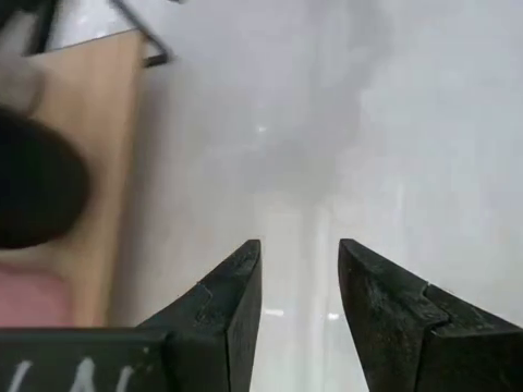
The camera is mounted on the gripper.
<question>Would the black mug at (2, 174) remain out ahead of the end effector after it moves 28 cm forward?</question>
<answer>no</answer>
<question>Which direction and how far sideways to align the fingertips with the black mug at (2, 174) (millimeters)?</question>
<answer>left 178 mm</answer>
